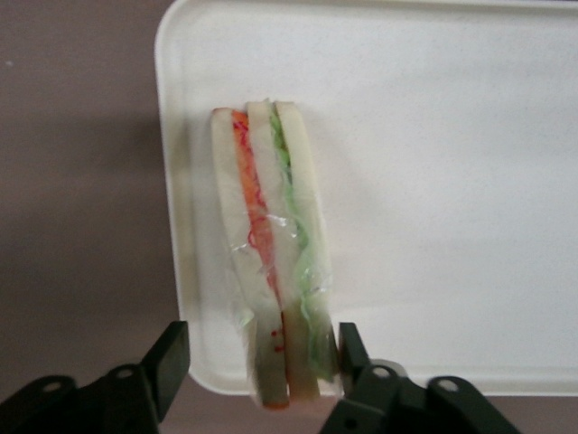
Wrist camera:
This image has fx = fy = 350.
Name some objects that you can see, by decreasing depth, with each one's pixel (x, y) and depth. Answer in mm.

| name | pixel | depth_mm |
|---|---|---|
| white tray | [444, 137] | 212 |
| wrapped sandwich | [264, 165] | 155 |

